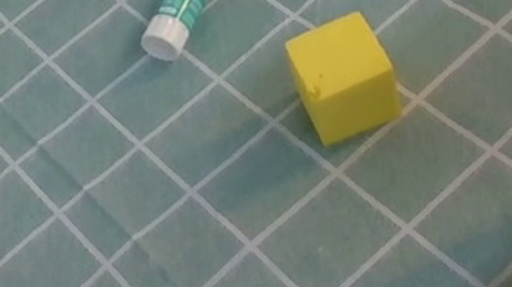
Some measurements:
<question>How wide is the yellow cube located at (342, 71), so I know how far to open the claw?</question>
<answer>about 37 mm</answer>
